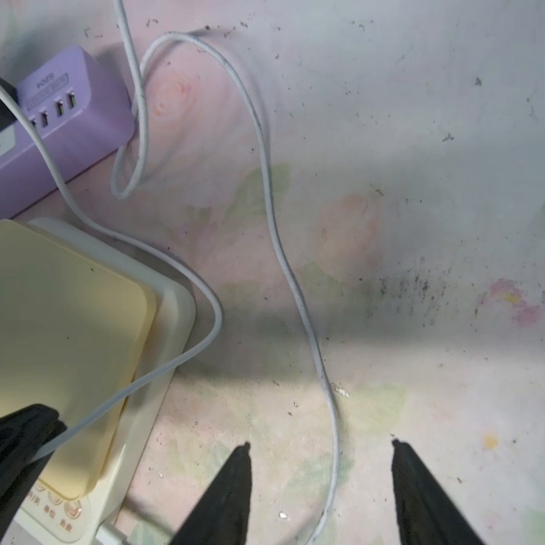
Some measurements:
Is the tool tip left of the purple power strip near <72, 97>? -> no
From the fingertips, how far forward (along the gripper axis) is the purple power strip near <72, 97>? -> 15.8 cm more.
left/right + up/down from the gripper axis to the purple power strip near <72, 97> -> The gripper should go 15.5 cm left and 9.9 cm up.
